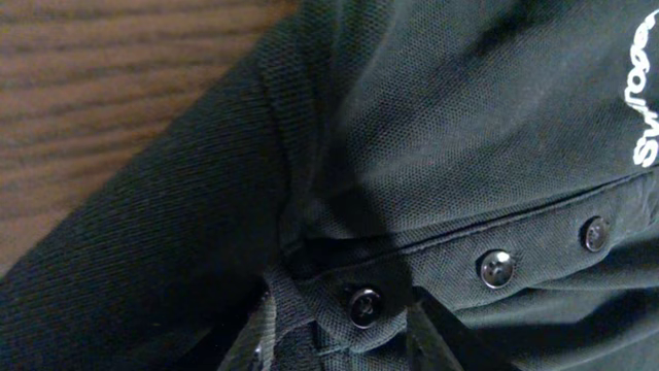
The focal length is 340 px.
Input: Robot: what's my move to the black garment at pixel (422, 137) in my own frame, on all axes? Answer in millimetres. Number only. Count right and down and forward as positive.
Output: +26, -44, +18
